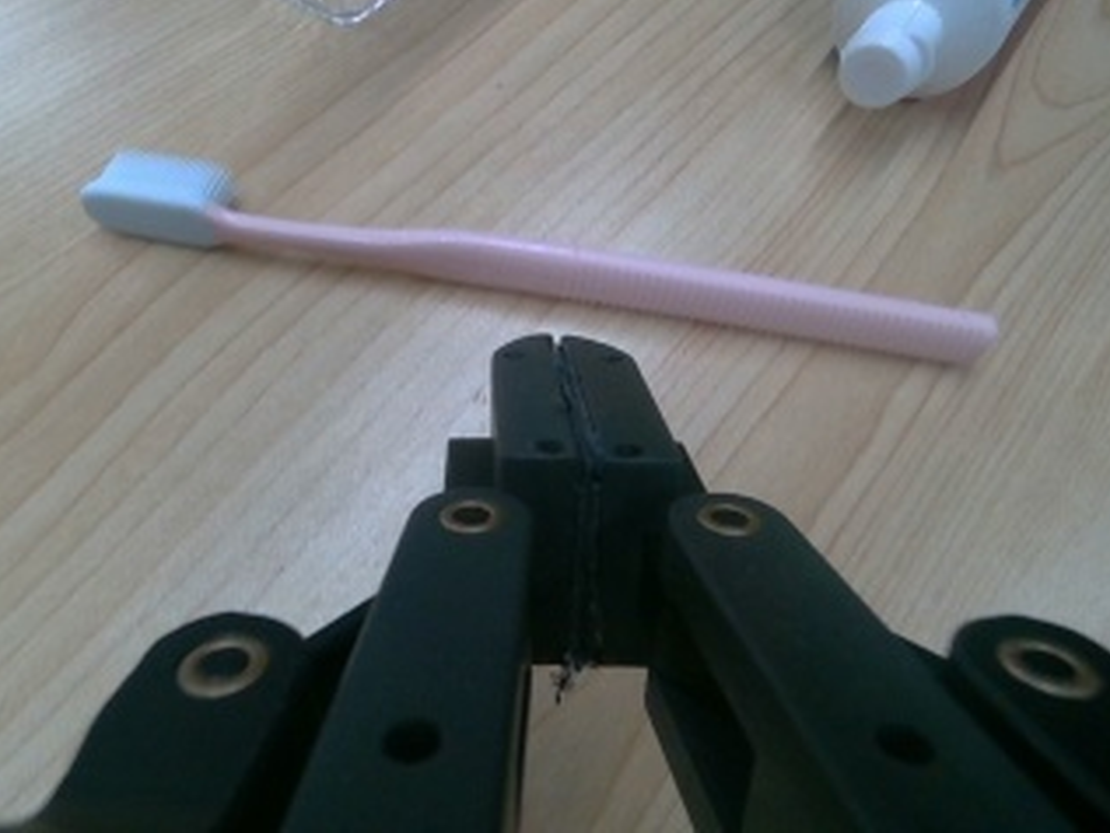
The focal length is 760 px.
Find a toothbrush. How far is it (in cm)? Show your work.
Position in the image: (159, 197)
Endpoints: (87, 185), (995, 337)
Span in the image = sqrt((995 - 87)^2 + (337 - 185)^2) = 921 px
True span: about 18.7 cm
Distance from the camera = focal length * true span / span in the image = 760 * 18.7 / 921 = 15.4 cm
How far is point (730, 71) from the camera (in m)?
0.192
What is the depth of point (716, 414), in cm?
15.2
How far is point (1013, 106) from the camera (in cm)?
19.2
